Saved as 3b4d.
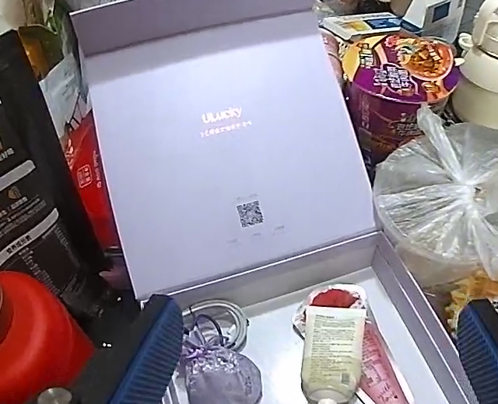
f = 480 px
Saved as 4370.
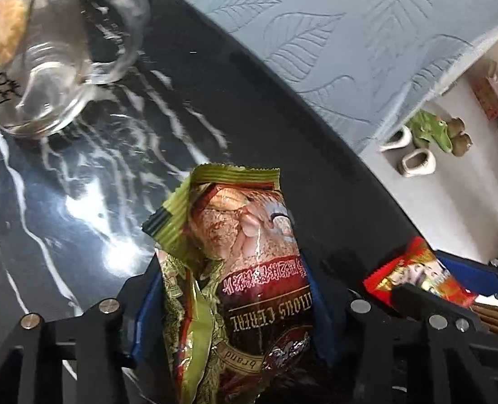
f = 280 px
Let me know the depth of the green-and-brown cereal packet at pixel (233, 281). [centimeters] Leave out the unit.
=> 8.8
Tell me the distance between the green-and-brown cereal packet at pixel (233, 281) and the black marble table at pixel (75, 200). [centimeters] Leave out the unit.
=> 9.9
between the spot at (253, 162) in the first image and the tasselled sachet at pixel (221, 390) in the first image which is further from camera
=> spot at (253, 162) in the first image
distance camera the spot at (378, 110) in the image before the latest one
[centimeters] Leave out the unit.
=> 48.9
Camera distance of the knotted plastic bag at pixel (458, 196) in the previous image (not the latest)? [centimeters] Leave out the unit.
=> 37.5
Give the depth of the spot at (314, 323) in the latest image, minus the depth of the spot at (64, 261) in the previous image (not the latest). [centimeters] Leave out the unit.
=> -28.5
